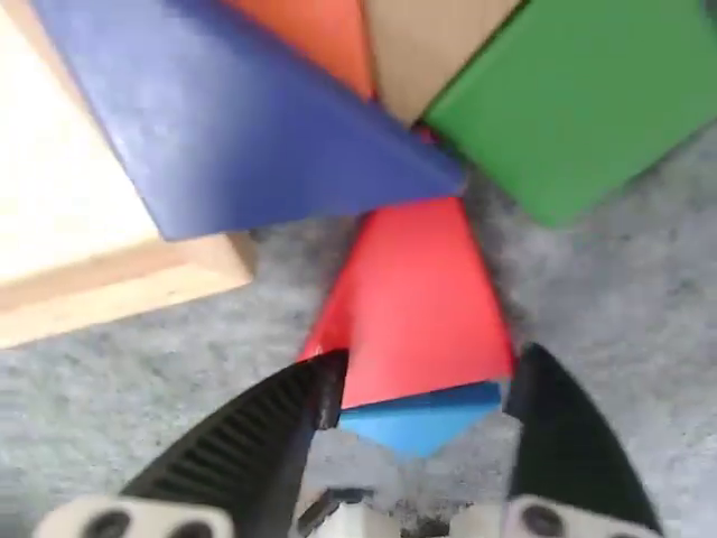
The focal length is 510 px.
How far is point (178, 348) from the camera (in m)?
0.125
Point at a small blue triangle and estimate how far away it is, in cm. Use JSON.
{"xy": [415, 425], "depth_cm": 14.0}
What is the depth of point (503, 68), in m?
0.075
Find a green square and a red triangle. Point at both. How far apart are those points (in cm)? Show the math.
Green square: pixel (584, 90), depth ≈ 7.8 cm
Red triangle: pixel (411, 305), depth ≈ 11.1 cm
Difference in the image plane ≈ 4.2 cm
Depth difference = 11.1 - 7.8 = 3.3 cm
Total distance = sqrt(difference in the image plane^2 + depth difference^2) = sqrt(4.2^2 + 3.3^2) = 5.3 cm
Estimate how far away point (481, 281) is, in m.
0.107
